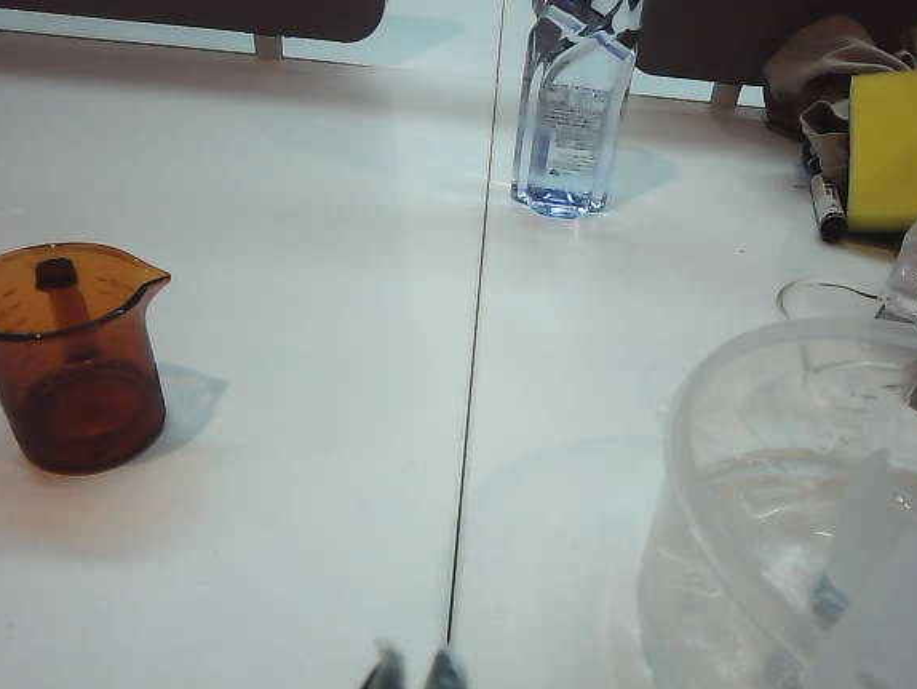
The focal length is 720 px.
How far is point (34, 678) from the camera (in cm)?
20.0
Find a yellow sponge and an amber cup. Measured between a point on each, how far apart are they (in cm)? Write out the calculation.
Yellow sponge: at (913, 144), depth: about 44.0 cm
Amber cup: at (66, 360), depth: about 22.7 cm
Gap across the image: about 41.1 cm
Depth gap = 44.0 - 22.7 = 21.3 cm
Total distance = sqrt(gap across the image^2 + depth gap^2) = sqrt(41.1^2 + 21.3^2) = 46.3 cm
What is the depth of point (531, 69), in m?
0.416
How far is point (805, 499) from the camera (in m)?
0.256
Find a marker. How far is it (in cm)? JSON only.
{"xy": [826, 200], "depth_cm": 47.4}
